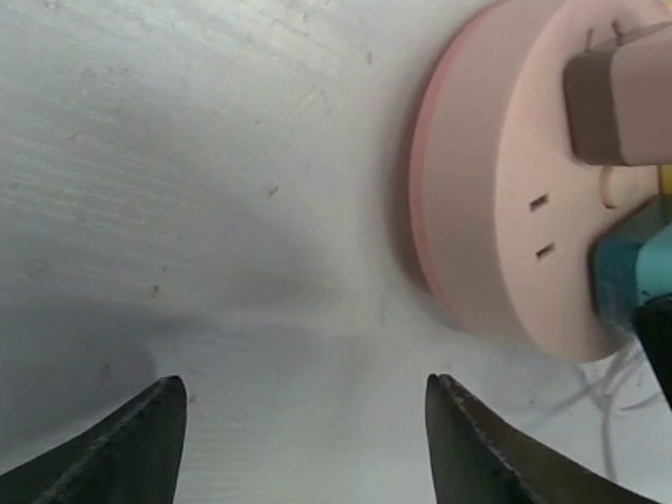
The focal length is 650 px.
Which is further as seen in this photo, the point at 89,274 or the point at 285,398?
the point at 285,398

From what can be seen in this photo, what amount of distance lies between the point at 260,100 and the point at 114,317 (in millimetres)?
58

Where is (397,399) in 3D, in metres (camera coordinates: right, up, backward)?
(0.019, -0.047, -0.203)

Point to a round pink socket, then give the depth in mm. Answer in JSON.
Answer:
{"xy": [499, 194], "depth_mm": 142}

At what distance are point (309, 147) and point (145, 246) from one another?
0.045 m

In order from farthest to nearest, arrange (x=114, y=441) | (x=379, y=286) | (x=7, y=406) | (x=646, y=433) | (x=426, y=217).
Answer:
(x=646, y=433)
(x=379, y=286)
(x=426, y=217)
(x=7, y=406)
(x=114, y=441)

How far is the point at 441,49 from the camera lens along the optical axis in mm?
170

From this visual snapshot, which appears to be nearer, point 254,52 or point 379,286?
point 254,52

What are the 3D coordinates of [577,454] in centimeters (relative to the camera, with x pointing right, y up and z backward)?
(10.8, -9.0, -28.4)

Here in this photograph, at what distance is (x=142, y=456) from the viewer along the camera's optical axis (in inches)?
4.45

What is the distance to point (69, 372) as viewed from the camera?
5.52 inches

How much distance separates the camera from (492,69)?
0.475 ft

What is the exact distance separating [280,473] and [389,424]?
3.9cm

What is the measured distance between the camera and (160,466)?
0.126 meters

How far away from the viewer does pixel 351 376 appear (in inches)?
7.43

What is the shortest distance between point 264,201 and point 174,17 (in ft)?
0.146

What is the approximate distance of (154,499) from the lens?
12.0 centimetres

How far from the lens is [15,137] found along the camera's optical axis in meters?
0.121
